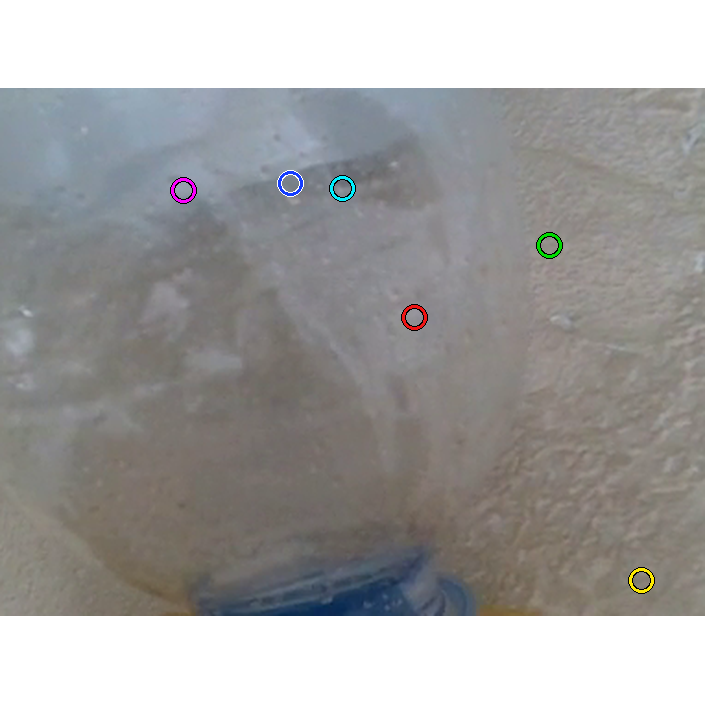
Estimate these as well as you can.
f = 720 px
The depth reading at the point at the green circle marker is 3.9 inches.
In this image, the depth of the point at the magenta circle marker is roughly 2.4 inches.
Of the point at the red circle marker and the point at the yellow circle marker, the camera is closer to the point at the red circle marker.
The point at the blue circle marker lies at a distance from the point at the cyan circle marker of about 0.2 inches.
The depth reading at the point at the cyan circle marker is 2.5 inches.
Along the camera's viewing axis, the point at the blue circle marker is 2.5 inches out.
